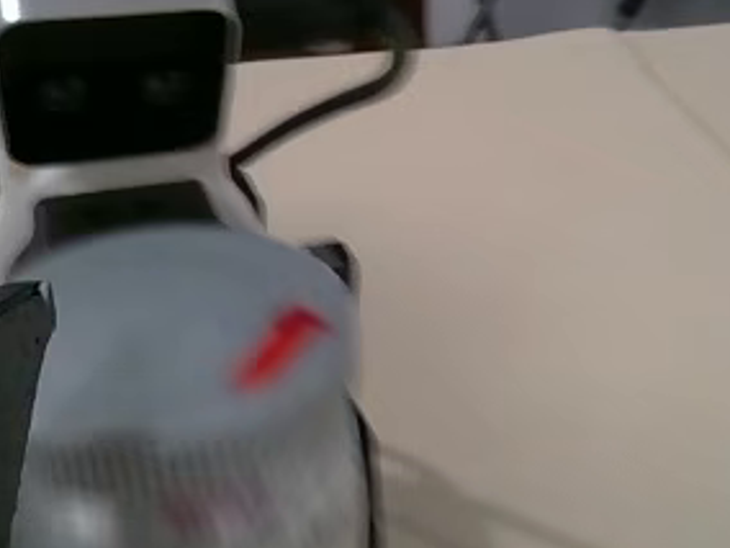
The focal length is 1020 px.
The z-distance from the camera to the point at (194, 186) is 19.9 centimeters.
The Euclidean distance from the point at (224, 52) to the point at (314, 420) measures 8.2 centimeters.
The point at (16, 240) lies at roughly 19.4 centimeters from the camera.
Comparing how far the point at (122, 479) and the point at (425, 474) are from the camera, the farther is the point at (425, 474).
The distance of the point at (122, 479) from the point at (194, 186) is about 9.4 centimeters.
